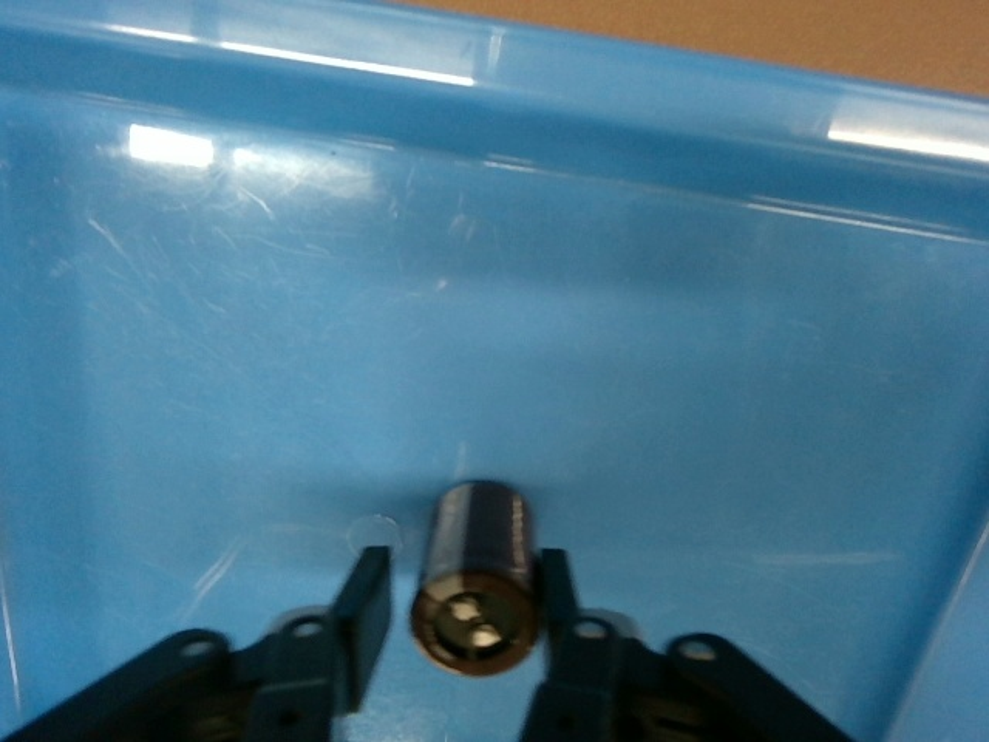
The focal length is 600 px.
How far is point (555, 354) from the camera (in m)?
0.158
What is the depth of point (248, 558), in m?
0.179
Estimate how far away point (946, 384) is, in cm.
15.9
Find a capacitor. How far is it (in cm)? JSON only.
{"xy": [479, 577], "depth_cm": 13.1}
